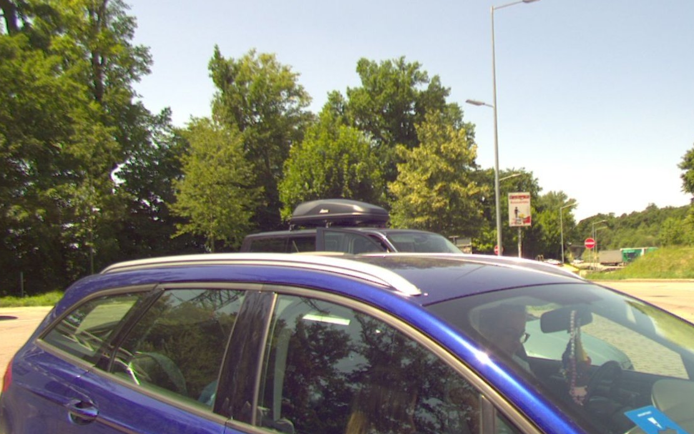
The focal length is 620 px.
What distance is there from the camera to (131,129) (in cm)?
3855

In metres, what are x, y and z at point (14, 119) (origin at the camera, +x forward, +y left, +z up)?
(30.09, 14.96, 4.24)

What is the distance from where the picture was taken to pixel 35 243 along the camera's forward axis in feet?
106

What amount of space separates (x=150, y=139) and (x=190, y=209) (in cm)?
1366

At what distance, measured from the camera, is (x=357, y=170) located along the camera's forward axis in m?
35.1

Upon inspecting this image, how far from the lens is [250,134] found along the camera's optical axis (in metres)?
44.7

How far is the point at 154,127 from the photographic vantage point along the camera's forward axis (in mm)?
44535

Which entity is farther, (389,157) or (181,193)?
(389,157)

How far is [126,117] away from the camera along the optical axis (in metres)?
37.8

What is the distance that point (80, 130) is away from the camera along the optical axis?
31.0m

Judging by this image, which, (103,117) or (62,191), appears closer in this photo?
(62,191)

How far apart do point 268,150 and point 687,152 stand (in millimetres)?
33999

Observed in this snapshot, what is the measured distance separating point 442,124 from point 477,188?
301cm

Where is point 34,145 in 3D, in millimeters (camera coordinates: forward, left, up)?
(26937, 12686, 2797)

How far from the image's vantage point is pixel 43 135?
93.7ft

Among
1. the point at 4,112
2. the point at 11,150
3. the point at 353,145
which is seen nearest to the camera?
the point at 11,150

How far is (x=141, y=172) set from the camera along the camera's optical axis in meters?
40.6

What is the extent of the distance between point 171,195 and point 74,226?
9.62m

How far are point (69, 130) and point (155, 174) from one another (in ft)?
38.2

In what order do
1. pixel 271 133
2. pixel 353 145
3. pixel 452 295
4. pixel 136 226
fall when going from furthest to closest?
pixel 271 133 → pixel 136 226 → pixel 353 145 → pixel 452 295

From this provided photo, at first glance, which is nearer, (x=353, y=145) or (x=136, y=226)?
(x=353, y=145)

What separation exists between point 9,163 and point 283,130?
25.0 meters

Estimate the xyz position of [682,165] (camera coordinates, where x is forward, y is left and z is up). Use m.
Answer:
(48.11, -26.99, 4.05)
